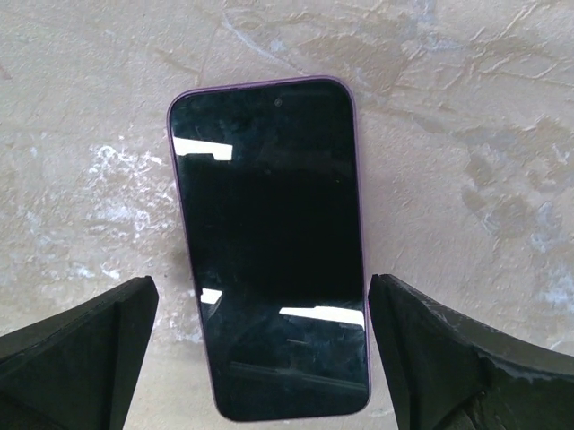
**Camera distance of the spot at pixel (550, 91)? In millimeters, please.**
152 mm

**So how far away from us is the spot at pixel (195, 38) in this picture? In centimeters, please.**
14.8 cm

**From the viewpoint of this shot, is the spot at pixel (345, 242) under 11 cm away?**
Nope

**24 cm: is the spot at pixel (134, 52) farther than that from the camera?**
Nope

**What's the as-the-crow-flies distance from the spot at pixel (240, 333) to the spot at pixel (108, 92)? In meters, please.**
0.113 m

